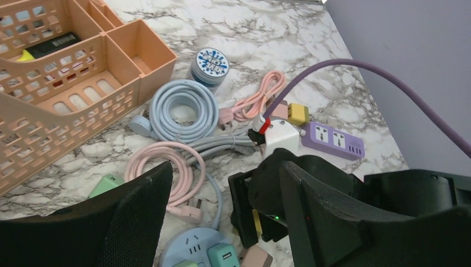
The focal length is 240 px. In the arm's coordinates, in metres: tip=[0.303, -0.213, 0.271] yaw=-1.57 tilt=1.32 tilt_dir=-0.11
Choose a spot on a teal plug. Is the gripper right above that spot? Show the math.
Teal plug: pixel (221, 252)
Spot straight below the gripper: (163, 212)
Gap right in the picture ~ 0.068 m
Gap up in the picture ~ -0.054 m
Picture right, in the arm's axes = (cos(yaw), sin(yaw)) = (cos(-1.57), sin(-1.57)) = (0.001, -1.000)
Picture up, in the arm's axes = (-sin(yaw), cos(yaw)) = (1.000, 0.001)
Move = gap right * picture right + gap up * picture up = 0.068 * (0.001, -1.000) + (-0.054) * (1.000, 0.001) = (-0.054, -0.068) m
New position = tip + move = (0.303, -0.213) + (-0.054, -0.068) = (0.249, -0.281) m
Length of the move = sqrt((-0.054)**2 + (-0.068)**2) = 0.087 m
Lined up (within 0.02 m)? 0.087 >= 0.02, so no
